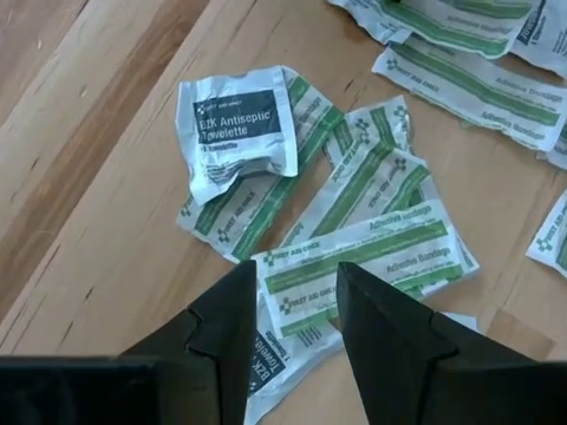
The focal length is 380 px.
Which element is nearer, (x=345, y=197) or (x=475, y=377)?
(x=475, y=377)

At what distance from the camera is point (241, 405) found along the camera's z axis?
0.272ft

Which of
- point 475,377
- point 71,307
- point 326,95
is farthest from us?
point 326,95

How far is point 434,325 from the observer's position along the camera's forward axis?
0.225ft

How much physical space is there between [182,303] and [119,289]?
0.03 meters

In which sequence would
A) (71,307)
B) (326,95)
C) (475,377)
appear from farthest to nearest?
(326,95) → (71,307) → (475,377)

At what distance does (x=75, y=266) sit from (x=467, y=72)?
19.5cm

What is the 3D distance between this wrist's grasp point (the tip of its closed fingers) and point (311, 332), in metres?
0.06

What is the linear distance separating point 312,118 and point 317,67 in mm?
25

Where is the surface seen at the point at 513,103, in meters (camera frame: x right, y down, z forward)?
(0.107, -0.051, 0.185)

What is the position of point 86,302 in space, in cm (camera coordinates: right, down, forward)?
(-8.0, 3.7, 15.0)

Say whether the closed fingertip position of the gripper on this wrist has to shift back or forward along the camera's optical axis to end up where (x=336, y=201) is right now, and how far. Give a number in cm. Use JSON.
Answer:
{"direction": "forward", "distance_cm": 5.8}

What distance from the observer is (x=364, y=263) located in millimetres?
166

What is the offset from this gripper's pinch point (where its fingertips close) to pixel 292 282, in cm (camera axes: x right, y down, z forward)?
(0.0, 0.9, 5.0)

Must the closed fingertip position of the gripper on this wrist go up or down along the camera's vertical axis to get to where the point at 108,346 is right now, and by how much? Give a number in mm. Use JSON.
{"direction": "down", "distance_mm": 34}

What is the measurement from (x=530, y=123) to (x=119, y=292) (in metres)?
0.20

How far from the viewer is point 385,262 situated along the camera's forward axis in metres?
0.17

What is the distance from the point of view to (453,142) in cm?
18.1

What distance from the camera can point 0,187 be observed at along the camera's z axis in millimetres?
149

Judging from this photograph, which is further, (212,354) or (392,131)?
(392,131)

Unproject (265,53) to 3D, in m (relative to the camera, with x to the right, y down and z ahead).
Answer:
(-0.008, -0.071, 0.171)

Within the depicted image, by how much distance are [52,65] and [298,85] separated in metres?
0.11

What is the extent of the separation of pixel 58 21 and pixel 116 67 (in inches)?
1.26

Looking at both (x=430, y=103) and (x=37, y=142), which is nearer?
(x=37, y=142)

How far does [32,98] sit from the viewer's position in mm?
154

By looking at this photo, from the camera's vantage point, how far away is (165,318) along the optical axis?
154mm

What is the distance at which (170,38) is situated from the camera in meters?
0.17
